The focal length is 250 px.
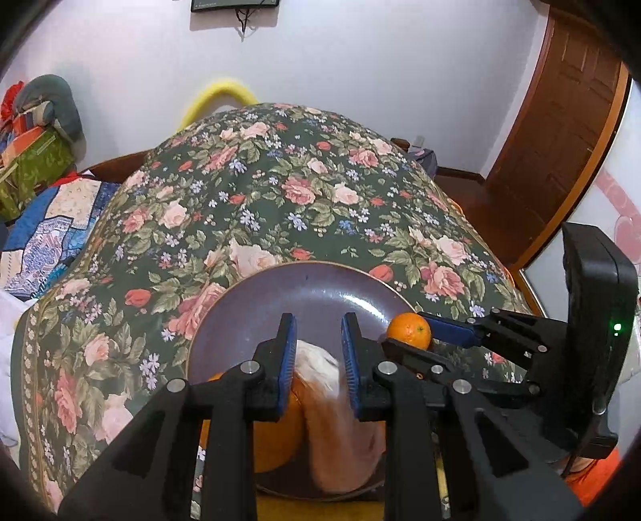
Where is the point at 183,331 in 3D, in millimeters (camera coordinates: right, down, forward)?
(-112, 59, 172)

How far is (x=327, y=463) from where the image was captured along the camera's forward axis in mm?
85

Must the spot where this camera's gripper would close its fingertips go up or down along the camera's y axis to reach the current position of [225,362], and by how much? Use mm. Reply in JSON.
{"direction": "down", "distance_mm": 41}

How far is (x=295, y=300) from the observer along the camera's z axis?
0.206 metres

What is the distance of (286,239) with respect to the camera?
0.889 ft

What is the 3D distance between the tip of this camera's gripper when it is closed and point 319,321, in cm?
7.1

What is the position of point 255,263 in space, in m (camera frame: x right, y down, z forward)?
(-0.065, 0.004, 0.237)

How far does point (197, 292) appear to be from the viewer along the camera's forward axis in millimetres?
210

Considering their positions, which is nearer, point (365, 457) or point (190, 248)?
point (365, 457)

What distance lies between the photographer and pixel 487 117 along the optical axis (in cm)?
137.5

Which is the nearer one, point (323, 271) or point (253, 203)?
point (323, 271)

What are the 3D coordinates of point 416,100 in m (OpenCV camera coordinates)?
(0.598, -0.989, 1.232)

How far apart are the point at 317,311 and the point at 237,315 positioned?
0.066m

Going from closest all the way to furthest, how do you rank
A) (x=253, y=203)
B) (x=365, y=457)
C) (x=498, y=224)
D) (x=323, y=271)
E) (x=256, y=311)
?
(x=365, y=457) → (x=256, y=311) → (x=323, y=271) → (x=253, y=203) → (x=498, y=224)

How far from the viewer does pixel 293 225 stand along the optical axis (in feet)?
0.950

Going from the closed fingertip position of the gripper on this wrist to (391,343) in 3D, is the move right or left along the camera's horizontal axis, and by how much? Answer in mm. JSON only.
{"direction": "right", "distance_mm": 46}

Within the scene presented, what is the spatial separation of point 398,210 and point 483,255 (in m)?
0.156

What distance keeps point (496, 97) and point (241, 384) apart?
2.209 metres

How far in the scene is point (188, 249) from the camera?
0.833 ft

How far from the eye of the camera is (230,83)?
0.931 meters

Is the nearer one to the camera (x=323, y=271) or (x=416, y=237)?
(x=323, y=271)

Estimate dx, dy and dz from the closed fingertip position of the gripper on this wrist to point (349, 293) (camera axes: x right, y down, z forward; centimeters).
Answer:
(2.5, -0.4, 8.6)

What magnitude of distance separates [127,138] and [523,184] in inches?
106.81

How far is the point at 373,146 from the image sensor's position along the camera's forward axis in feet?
1.489

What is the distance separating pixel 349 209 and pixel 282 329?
24.9 centimetres

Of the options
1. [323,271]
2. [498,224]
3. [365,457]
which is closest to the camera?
[365,457]

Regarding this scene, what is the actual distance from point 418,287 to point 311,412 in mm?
185
